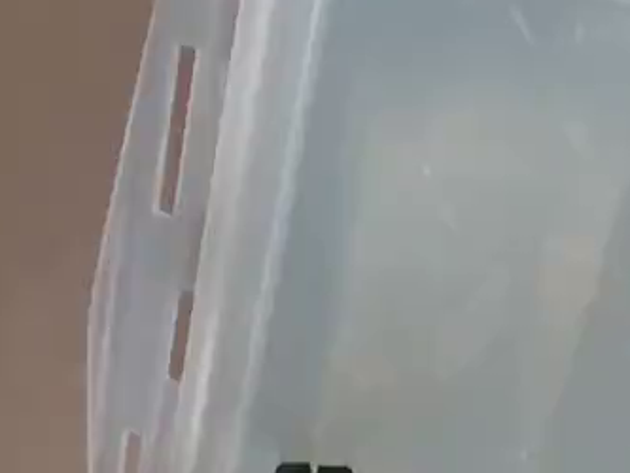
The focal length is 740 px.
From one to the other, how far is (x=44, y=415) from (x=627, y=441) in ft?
0.79

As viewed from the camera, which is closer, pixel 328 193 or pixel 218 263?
pixel 218 263

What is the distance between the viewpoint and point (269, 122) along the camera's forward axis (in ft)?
0.55

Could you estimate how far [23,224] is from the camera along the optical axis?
283mm

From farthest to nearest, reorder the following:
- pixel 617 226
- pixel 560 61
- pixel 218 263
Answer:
1. pixel 617 226
2. pixel 560 61
3. pixel 218 263

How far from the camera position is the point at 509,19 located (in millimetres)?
246

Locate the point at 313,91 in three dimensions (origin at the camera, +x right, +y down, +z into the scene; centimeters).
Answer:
(0.0, -5.0, 25.3)

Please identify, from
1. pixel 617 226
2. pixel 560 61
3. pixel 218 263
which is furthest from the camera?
pixel 617 226

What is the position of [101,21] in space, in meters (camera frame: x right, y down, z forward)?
(-0.074, -0.075, 0.259)

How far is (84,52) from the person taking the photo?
10.33 inches

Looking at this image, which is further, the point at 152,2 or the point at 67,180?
the point at 67,180

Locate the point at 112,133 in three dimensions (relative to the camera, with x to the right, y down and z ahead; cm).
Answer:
(-7.4, -3.8, 27.2)

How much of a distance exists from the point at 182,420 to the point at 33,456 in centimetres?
14.9

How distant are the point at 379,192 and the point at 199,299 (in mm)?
103

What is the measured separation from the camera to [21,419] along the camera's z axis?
31.1 cm

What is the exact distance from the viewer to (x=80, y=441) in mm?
315

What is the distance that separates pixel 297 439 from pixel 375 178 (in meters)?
0.11

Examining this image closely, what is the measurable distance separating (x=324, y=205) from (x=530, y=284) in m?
0.09

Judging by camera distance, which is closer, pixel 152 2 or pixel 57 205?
pixel 152 2

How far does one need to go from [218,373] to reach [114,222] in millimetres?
110

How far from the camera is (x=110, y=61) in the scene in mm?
263

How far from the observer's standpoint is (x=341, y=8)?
24.6 cm

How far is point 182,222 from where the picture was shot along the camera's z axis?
11.15 inches
